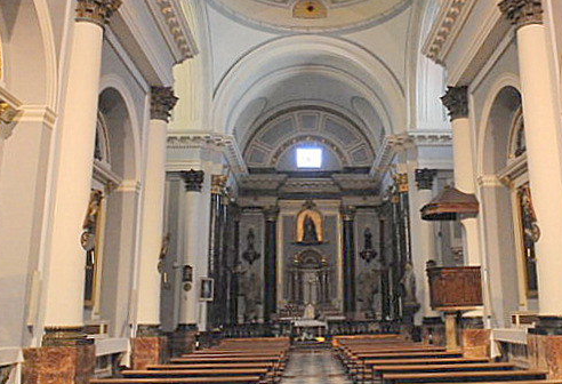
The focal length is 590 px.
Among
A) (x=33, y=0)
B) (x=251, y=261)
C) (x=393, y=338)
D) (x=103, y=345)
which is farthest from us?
(x=251, y=261)

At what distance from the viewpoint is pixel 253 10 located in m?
18.1

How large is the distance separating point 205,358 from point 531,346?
15.9 ft

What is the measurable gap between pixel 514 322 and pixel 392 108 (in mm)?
10443

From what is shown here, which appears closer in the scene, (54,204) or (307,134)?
(54,204)

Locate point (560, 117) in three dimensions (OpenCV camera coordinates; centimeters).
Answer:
(348, -93, 712)

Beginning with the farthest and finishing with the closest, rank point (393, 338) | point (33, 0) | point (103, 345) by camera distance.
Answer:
point (393, 338)
point (103, 345)
point (33, 0)

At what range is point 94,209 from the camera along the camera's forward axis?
906 cm

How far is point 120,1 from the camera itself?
25.7ft

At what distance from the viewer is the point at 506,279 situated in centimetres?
962

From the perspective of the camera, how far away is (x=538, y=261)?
711 centimetres

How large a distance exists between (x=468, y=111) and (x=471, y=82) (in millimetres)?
540

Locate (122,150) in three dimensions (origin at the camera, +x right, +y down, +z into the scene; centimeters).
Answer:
(-265, -70, 999)

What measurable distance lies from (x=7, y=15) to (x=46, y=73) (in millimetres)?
754

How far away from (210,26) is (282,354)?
10270mm

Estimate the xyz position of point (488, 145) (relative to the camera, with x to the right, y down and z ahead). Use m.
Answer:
(3.63, -0.81, 10.05)

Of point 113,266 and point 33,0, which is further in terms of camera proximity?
point 113,266

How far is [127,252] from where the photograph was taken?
966cm

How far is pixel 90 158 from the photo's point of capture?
24.2 ft

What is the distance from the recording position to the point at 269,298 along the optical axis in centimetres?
2435

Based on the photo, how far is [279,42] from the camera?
61.9 ft

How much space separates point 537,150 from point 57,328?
6107mm

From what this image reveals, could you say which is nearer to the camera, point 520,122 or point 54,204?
point 54,204
